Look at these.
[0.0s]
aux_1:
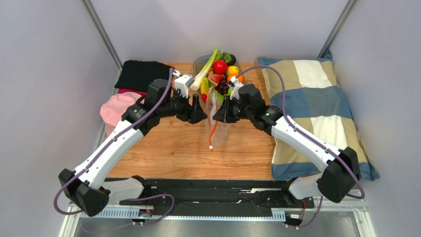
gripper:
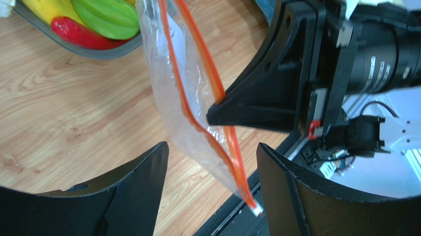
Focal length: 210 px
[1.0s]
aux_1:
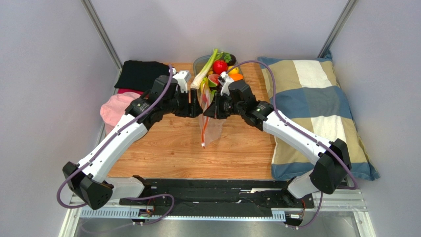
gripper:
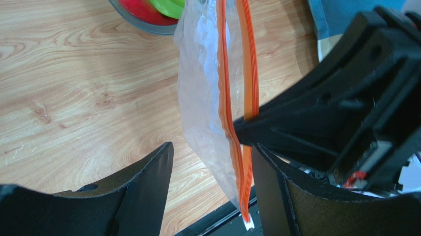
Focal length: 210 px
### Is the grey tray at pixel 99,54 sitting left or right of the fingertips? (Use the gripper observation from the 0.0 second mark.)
Left.

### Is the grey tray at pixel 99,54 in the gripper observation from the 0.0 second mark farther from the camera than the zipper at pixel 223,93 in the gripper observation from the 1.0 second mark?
Yes.

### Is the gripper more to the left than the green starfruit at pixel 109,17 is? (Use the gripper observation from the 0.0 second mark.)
No.

